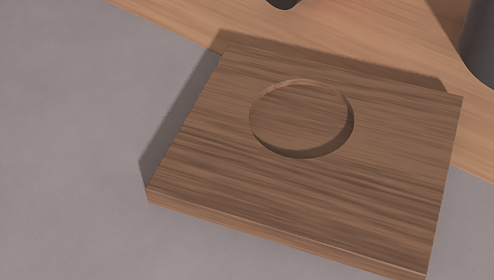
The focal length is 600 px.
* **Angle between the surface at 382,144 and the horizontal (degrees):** 0°
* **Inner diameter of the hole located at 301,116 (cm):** 4.8 centimetres
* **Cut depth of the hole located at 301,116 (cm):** 0.4 centimetres
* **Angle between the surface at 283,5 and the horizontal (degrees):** 90°
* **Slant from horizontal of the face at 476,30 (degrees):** 90°
